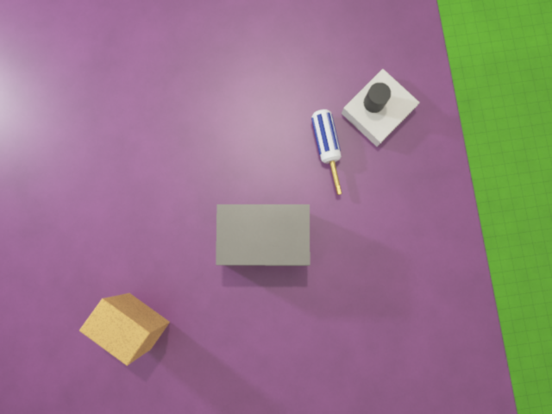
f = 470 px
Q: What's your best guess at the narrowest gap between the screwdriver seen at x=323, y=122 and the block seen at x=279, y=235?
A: about 4cm
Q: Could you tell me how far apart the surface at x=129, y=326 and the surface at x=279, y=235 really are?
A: about 17cm
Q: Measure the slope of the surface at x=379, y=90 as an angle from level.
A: about 0°
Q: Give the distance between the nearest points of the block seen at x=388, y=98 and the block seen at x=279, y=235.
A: about 11cm
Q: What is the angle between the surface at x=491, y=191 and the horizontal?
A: about 0°
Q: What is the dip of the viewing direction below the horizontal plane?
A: about 83°
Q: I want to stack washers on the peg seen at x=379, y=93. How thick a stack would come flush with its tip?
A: about 3cm
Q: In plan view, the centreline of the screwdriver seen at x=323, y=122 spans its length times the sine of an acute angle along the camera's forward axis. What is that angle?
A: about 78°
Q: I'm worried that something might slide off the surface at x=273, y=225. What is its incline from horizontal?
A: about 0°
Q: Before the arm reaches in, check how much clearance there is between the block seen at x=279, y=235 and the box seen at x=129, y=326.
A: about 9cm
